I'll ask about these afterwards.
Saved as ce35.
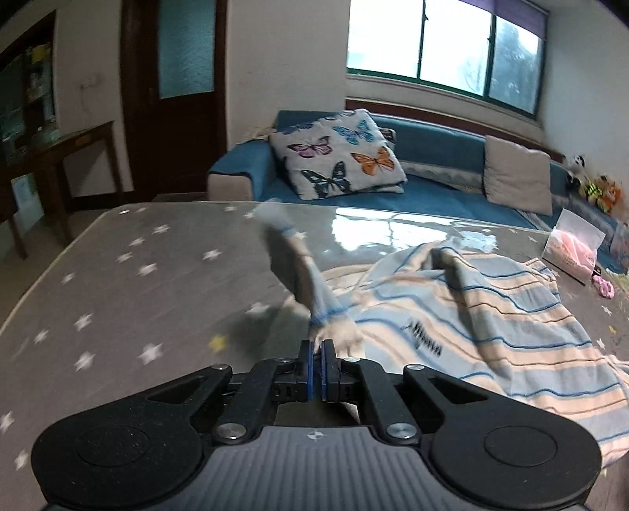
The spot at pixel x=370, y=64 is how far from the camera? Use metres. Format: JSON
{"value_m": 1.97}
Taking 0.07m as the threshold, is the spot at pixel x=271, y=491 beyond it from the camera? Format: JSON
{"value": false}
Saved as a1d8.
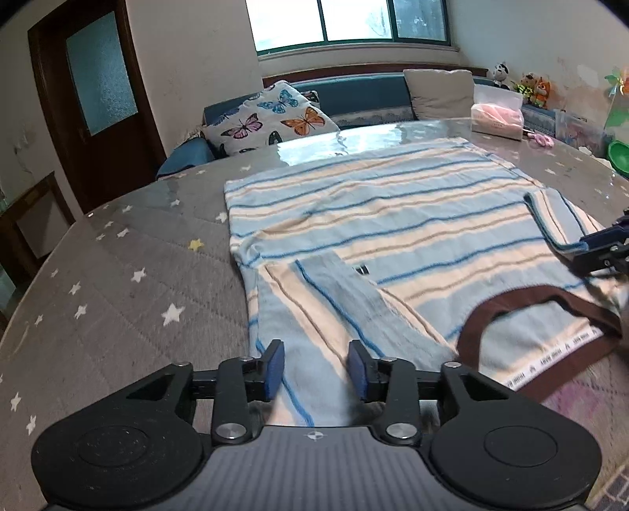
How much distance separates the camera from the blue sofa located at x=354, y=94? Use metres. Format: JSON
{"value_m": 1.62}
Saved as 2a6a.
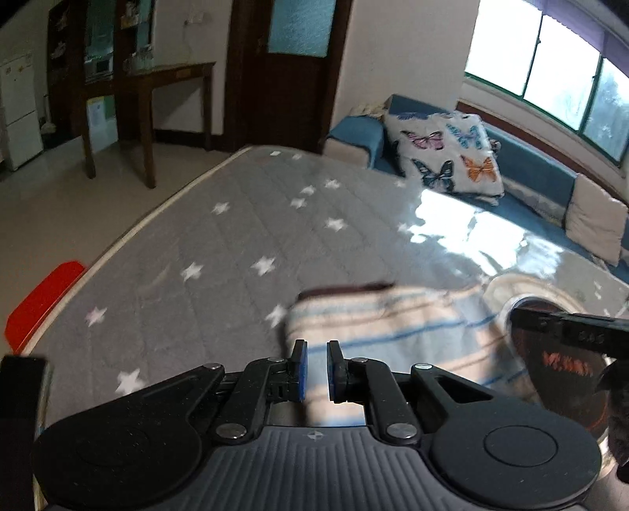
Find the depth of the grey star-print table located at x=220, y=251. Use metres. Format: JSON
{"value_m": 0.31}
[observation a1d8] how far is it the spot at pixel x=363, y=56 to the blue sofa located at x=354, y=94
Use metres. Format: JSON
{"value_m": 0.82}
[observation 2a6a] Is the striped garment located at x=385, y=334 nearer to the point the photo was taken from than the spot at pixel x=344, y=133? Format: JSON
{"value": true}
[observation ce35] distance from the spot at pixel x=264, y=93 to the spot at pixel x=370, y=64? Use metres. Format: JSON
{"value_m": 1.08}
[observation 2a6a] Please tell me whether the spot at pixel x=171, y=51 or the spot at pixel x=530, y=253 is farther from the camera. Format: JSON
{"value": "spot at pixel x=171, y=51"}
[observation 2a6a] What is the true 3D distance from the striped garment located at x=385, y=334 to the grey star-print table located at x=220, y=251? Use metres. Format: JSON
{"value_m": 0.20}
